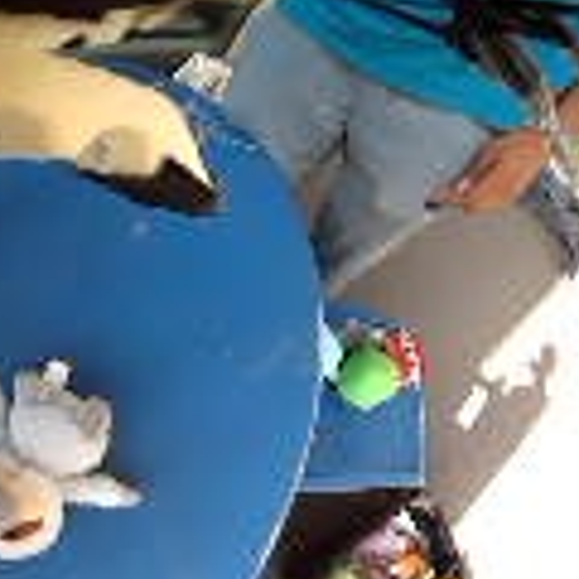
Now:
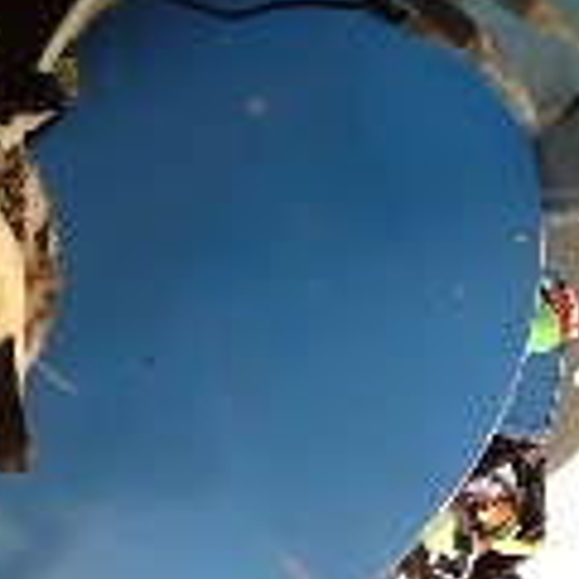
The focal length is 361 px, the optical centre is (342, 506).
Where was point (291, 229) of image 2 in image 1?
[54, 343]
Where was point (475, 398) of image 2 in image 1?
[264, 450]
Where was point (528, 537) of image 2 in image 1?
out of view
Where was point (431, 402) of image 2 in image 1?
[214, 465]
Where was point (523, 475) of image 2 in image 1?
[423, 522]
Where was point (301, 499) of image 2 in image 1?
out of view
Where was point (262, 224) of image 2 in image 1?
[31, 345]
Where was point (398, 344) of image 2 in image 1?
[165, 420]
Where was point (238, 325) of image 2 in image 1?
hidden
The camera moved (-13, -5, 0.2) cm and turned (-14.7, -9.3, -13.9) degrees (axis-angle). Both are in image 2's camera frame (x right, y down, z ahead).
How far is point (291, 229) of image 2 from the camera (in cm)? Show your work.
In image 1: (54, 343)
Lens distortion: too large to triangulate
Depth: about 23.3 cm
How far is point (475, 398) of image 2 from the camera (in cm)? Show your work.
In image 1: (264, 450)
Lens distortion: too large to triangulate
Depth: about 34.4 cm
